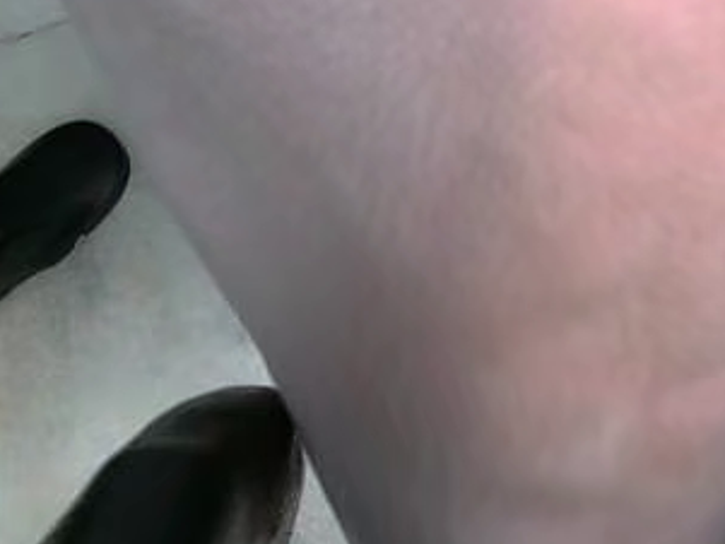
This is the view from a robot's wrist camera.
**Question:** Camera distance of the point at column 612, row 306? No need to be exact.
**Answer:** ~7 centimeters

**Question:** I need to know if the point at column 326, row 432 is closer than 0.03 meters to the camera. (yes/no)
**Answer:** No

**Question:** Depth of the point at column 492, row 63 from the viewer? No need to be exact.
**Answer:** ~6 centimeters

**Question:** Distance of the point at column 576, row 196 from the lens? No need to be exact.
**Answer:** ~6 centimeters

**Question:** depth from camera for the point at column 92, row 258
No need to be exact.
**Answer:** ~69 centimeters

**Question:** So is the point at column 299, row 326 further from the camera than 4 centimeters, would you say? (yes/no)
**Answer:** Yes

